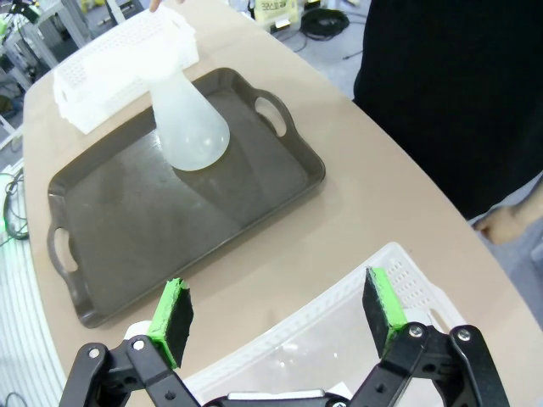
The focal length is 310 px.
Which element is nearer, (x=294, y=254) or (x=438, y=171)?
(x=294, y=254)

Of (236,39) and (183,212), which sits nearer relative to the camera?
(183,212)

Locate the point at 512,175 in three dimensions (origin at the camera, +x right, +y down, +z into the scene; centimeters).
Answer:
(34.2, -4.8, 34.2)

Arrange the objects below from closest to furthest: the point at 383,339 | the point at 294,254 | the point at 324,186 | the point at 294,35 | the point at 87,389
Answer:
the point at 87,389
the point at 383,339
the point at 294,254
the point at 324,186
the point at 294,35

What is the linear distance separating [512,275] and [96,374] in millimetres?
1583

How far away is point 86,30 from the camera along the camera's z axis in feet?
7.041

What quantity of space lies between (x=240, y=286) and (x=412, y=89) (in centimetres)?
36.0

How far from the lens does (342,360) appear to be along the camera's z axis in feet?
1.026

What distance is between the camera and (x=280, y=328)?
0.878 feet

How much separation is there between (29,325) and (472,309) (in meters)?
0.848

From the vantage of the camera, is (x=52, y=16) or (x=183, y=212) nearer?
(x=183, y=212)

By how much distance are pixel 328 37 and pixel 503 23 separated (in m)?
1.809

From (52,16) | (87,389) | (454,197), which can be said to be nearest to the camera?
(87,389)

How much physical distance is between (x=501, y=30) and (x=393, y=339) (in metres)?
0.350

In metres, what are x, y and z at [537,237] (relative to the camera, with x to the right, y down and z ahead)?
(1.357, 0.149, 1.149)

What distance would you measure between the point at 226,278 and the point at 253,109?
0.863 ft

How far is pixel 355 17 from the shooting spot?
74.09 inches

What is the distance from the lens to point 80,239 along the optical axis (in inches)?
16.29

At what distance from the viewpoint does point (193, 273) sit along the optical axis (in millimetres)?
377

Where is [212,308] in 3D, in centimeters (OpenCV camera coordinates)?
(-7.3, 12.1, 35.6)

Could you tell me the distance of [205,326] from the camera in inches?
13.65

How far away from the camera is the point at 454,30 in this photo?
0.917 ft

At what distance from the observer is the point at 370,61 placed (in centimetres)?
44.7
